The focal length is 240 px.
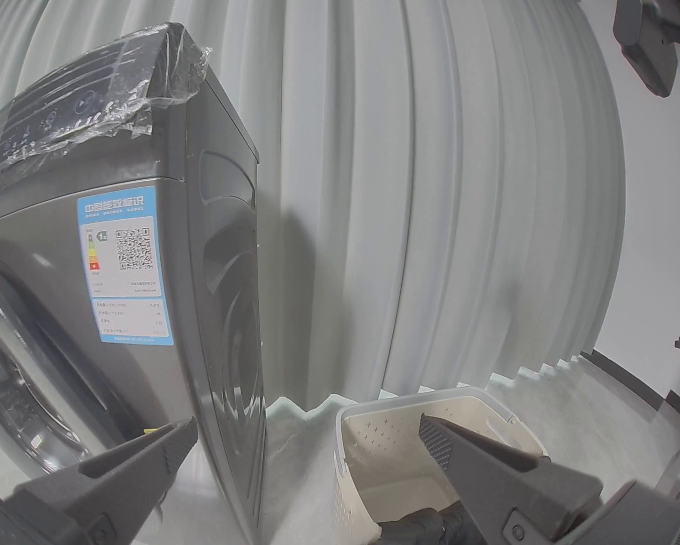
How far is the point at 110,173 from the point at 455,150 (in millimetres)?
846

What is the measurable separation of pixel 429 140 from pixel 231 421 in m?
0.897

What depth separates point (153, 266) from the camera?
0.124m

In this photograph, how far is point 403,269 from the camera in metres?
0.773

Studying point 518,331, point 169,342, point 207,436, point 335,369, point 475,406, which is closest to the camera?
point 169,342

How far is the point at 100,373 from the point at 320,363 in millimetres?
692

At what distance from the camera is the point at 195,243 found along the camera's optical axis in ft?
0.532

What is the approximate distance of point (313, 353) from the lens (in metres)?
0.742

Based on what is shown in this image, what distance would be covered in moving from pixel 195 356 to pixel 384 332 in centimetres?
69.4

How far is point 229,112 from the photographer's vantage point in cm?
23.5

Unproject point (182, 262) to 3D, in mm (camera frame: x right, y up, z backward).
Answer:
(-107, 9, -142)

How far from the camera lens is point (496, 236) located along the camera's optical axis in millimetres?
829

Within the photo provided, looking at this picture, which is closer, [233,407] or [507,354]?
[233,407]

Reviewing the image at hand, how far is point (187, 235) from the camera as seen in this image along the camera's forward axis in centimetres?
14.8

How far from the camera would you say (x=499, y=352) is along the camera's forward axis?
930 mm

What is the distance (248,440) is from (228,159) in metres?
0.431

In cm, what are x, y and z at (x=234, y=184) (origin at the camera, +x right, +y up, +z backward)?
(-13.5, 11.9, -28.5)

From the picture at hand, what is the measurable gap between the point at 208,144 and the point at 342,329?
72.8cm

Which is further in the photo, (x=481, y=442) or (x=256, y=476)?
(x=256, y=476)

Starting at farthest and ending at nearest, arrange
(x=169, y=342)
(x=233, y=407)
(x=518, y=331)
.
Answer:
(x=518, y=331) > (x=233, y=407) > (x=169, y=342)

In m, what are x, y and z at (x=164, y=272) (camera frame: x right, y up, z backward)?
(-0.111, 0.003, -0.127)

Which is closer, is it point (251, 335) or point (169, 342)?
point (169, 342)

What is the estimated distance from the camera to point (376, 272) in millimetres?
763
